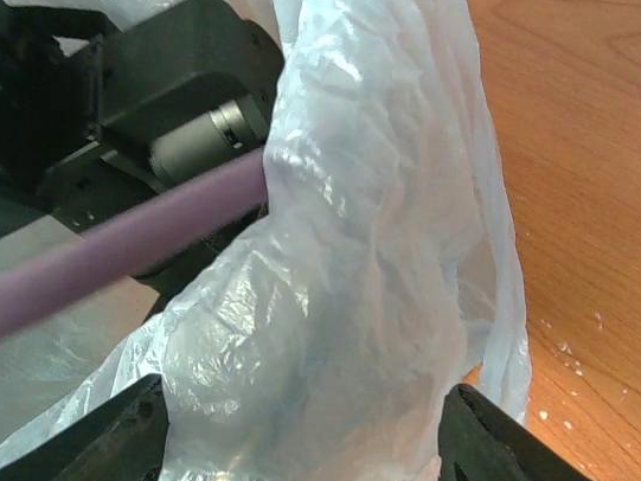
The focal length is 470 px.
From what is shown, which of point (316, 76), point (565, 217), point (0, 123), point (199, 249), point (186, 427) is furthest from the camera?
point (565, 217)

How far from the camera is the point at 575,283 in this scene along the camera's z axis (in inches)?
11.68

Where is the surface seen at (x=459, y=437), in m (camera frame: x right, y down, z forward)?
(0.025, 0.036, 0.084)

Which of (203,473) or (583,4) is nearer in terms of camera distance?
(203,473)

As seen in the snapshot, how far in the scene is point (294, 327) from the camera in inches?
3.99

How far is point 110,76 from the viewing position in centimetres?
15.8

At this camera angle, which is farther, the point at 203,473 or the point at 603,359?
the point at 603,359

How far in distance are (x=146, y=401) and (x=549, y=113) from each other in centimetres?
33.8

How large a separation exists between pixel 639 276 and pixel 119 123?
0.966 feet

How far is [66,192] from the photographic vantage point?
169mm

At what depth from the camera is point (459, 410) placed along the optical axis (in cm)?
8.5

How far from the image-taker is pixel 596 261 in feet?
0.963

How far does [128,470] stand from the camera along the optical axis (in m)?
0.073

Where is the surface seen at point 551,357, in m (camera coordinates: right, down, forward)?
(0.145, 0.073, 0.293)

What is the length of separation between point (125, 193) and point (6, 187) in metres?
0.043

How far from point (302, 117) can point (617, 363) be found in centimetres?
26.4

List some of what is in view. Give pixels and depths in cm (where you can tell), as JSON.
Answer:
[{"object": "purple cable", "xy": [106, 261]}, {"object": "crumpled bag", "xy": [366, 255], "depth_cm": 10.9}]

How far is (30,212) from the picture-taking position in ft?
0.519
